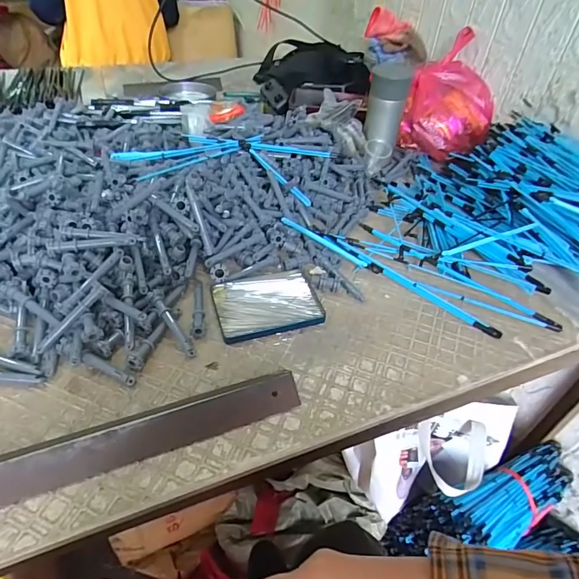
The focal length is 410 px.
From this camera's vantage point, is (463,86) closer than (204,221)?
No

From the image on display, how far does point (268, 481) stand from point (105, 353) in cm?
65.9

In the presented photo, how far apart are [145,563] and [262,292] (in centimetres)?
79.6

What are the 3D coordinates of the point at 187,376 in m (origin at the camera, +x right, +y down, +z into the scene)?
(-0.110, 0.094, 0.442)

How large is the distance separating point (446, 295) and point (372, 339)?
0.14m

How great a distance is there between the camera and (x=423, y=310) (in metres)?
0.53

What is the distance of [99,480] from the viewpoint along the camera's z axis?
35.8 cm

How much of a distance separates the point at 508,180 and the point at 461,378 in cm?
33.2

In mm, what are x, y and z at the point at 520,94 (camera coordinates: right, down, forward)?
(414, -350, 736)

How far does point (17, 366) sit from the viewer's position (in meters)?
0.44

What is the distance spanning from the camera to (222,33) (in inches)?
76.23

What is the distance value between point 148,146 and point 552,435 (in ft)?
3.08

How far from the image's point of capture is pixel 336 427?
40.5 cm

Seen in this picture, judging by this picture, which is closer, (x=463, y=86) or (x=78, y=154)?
(x=78, y=154)

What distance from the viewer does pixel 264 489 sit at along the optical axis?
94.9cm

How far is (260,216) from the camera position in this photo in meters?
0.61

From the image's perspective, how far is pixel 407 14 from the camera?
0.94 meters

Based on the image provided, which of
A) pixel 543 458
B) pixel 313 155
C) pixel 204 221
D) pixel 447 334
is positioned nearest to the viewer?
pixel 447 334

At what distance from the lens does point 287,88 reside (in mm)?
934

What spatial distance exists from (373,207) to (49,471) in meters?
0.57

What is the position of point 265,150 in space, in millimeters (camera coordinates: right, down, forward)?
(-39, -231, 682)

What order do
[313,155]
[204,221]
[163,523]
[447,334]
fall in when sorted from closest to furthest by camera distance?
1. [447,334]
2. [204,221]
3. [313,155]
4. [163,523]

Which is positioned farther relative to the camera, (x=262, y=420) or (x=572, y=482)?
(x=572, y=482)
